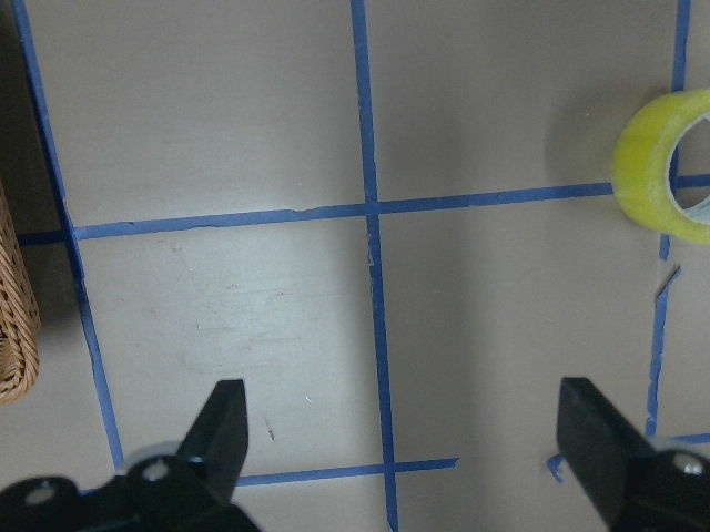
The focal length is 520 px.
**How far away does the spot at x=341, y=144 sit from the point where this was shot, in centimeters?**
39

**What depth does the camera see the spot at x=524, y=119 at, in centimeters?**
39

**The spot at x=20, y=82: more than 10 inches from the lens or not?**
yes

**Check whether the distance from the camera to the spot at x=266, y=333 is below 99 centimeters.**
yes

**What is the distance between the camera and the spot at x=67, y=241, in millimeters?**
404

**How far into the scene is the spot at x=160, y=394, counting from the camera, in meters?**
0.44

